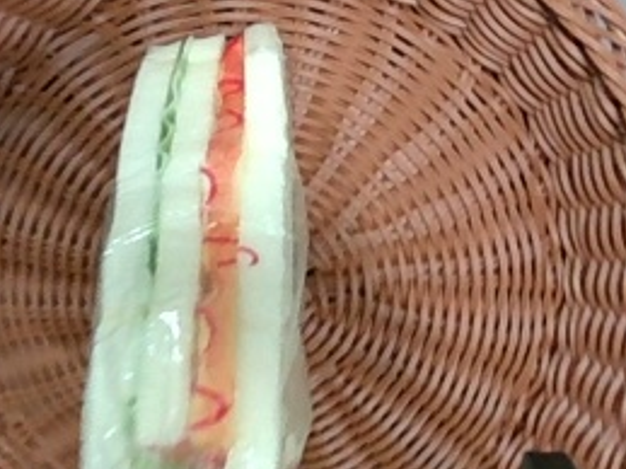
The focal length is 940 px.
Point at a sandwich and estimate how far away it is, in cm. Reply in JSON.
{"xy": [194, 269], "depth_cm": 24.9}
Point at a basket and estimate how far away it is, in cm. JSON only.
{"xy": [559, 180], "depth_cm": 32.9}
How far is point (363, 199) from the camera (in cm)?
32.9
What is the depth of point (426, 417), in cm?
34.1
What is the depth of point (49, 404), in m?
0.340
